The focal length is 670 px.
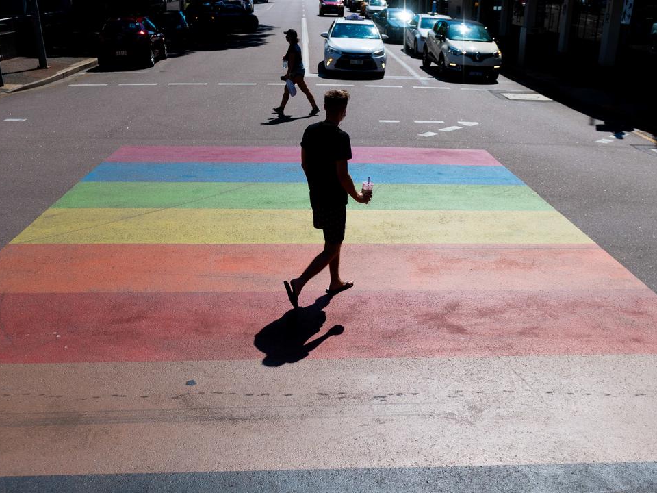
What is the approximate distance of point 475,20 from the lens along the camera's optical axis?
138ft

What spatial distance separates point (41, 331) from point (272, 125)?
9031 mm

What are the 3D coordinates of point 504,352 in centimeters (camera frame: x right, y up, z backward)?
(142, -85, -539)

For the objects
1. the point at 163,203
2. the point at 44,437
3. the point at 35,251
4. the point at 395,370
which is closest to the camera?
the point at 44,437

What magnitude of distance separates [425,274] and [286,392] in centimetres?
253

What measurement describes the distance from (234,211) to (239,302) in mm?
2671

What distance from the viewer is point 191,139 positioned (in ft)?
41.8

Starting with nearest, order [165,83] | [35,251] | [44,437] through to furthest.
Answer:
[44,437], [35,251], [165,83]

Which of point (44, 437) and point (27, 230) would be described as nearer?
point (44, 437)

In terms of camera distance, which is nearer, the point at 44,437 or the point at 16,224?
the point at 44,437

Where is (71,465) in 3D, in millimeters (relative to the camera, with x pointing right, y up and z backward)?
(-1550, -1319, -4031)

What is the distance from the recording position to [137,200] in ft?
29.9

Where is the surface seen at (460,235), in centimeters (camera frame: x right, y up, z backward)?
(158, 13, -795)

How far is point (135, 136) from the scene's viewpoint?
12.9 metres

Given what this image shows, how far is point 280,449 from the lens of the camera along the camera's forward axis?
166 inches

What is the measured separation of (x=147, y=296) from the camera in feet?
20.7

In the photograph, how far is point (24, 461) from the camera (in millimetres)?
4059

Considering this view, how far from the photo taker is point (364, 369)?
5124 mm

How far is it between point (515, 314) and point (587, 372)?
3.33ft

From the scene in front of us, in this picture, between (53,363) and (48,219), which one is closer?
(53,363)

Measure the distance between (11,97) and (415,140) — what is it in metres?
11.0

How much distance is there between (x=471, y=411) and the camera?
462 centimetres

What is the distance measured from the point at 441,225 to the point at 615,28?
720 inches
